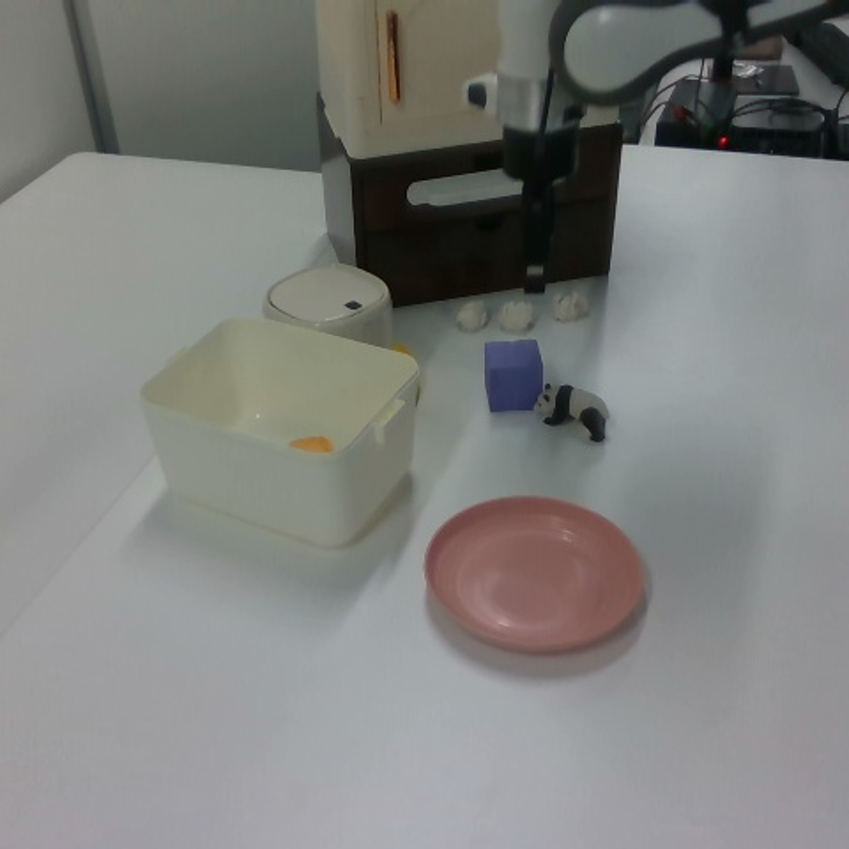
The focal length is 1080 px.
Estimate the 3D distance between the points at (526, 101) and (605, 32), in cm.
15.5
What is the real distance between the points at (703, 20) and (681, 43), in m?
0.023
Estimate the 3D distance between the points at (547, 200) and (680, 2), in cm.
25.9
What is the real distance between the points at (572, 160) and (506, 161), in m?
0.064
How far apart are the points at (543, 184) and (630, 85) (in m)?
0.185
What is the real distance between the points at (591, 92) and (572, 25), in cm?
5.7
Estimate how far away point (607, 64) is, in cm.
87.9
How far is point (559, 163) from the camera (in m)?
1.056
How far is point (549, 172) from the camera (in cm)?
105.9
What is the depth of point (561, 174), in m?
1.064
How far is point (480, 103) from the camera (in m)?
1.084
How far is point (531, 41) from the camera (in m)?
0.987
